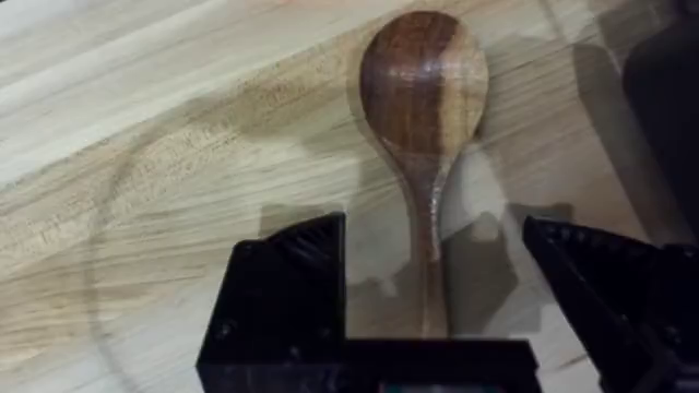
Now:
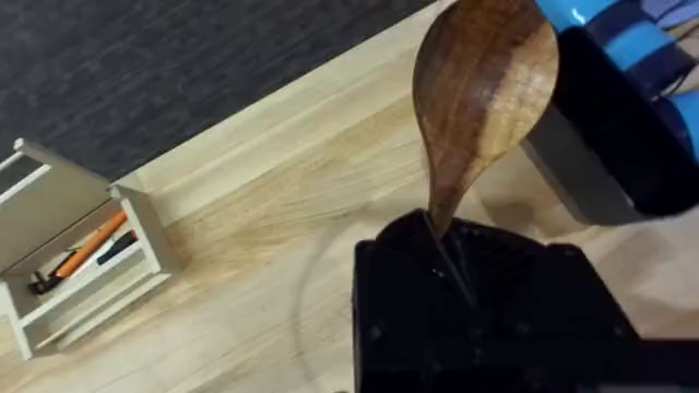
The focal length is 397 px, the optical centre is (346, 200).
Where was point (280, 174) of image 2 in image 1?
[130, 146]
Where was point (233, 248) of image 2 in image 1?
[26, 301]
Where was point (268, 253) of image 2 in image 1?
[107, 314]
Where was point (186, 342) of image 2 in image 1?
out of view
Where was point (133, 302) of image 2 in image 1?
out of view
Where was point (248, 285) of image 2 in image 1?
[65, 378]
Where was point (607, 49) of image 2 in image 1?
out of view
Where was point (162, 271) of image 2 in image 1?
out of view
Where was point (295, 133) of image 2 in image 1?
[164, 59]
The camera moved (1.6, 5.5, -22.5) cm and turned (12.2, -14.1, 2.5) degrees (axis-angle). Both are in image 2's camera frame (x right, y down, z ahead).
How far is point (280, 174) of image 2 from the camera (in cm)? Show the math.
Same point in image 1: (130, 146)
Lens distortion: small
Corrected for the turn = (130, 146) rotated by (-12.2, 14.1, -2.5) degrees = (244, 239)
Shift in y = 239 - 174 = 65 px
Pixels from centre = 239 - 200 = 39 px
Depth = (focal length * move down - pixels from centre * move ahead) / shift = (397 * 5.5 - 39 * (-22.5)) / 65 = (2183.5 - (-877.5)) / 65 = 3061 / 65 = 47.1 cm
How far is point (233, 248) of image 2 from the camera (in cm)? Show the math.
Same point in image 1: (26, 301)
Lens distortion: small
Corrected for the turn = (26, 301) rotated by (-12.2, 14.1, -2.5) degrees = (152, 386)
Shift in y = 386 - 248 = 138 px
Pixels from centre = 386 - 200 = 186 px
Depth = (focal length * move down - pixels from centre * move ahead) / shift = (397 * 5.5 - 186 * (-22.5)) / 138 = (2183.5 - (-4185)) / 138 = 6368.5 / 138 = 46.1 cm
